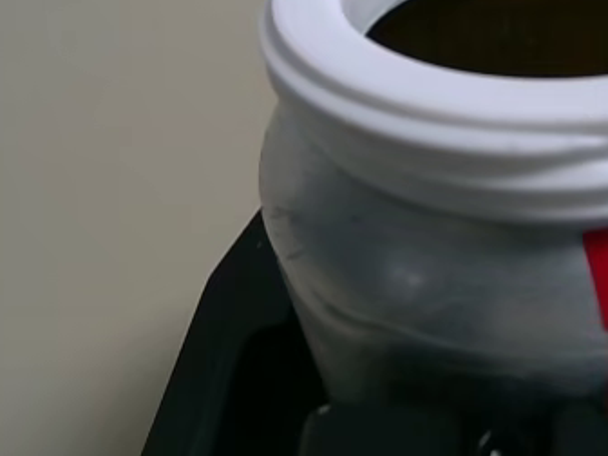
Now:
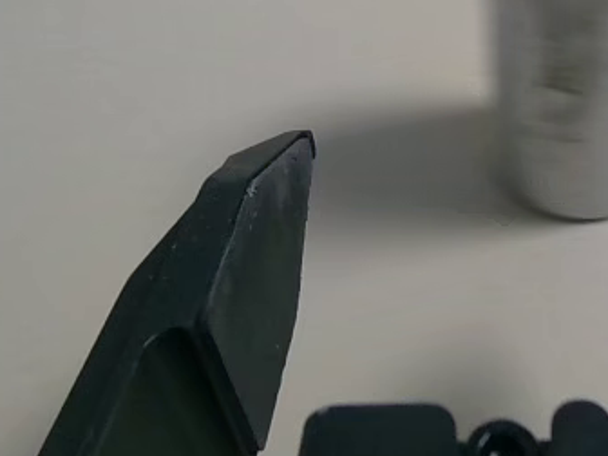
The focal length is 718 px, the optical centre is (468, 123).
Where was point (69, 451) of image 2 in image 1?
on the gripper
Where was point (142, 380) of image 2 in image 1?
on the gripper
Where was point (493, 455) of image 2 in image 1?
on the gripper
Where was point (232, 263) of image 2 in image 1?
on the gripper
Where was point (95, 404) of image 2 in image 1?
on the gripper
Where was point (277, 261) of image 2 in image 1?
on the gripper
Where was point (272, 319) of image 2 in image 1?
on the gripper
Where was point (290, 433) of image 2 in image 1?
out of view
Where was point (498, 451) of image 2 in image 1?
on the gripper
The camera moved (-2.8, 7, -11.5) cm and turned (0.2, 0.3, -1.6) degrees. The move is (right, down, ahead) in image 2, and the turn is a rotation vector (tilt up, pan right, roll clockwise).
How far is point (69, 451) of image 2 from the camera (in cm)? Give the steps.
Same point in image 1: it moves with the camera, so can't triangulate
Depth by eye ≈ 6.5 cm
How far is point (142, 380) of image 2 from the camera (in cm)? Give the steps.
Same point in image 1: it moves with the camera, so can't triangulate
Depth by eye ≈ 7.3 cm
